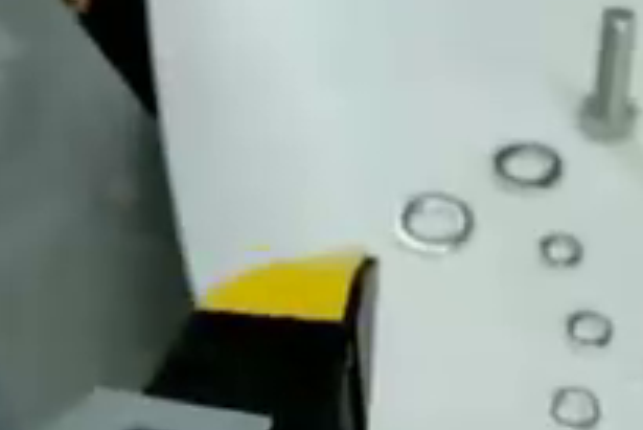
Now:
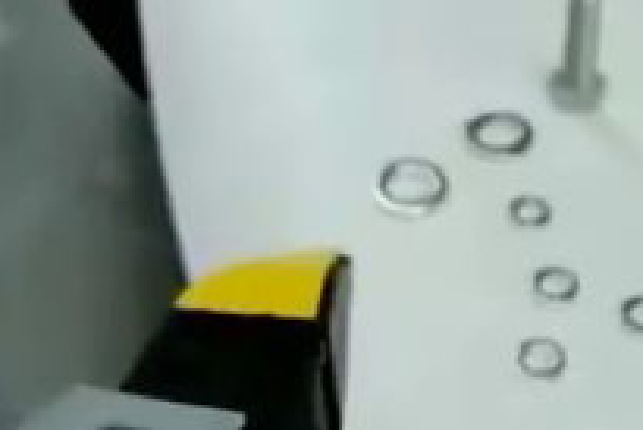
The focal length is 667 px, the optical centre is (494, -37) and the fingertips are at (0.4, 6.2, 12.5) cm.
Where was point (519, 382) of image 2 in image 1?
out of view
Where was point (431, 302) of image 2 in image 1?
[458, 343]
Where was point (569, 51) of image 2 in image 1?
[600, 79]
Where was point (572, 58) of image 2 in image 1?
[603, 85]
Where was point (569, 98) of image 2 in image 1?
[599, 128]
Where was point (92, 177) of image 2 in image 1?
[102, 192]
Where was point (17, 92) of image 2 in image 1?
[31, 102]
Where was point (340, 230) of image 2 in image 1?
[363, 238]
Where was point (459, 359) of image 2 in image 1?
[487, 403]
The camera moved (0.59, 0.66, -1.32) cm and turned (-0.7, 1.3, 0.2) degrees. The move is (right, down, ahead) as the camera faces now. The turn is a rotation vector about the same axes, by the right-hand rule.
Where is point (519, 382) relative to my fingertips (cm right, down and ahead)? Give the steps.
Match in image 1: out of view, so can't triangulate
Estimated depth ~ 19.8 cm
Right of the camera ~ 0.8 cm
Down from the camera ~ 14.5 cm
From the fingertips = (right, down, depth) - fingertips = (0.8, 14.5, 19.8) - (0.4, 6.2, 12.5) = (0.4, 8.3, 7.3) cm
Between the fingers? no
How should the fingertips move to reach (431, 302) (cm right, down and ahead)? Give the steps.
Match in image 1: (458, 343)
Lens distortion: too large to triangulate
Estimated depth ~ 23.1 cm
Right of the camera ~ -2.4 cm
Down from the camera ~ 13.0 cm
From the fingertips = (right, down, depth) - fingertips = (-2.4, 13.0, 23.1) - (0.4, 6.2, 12.5) = (-2.8, 6.8, 10.6) cm
Between the fingers? no
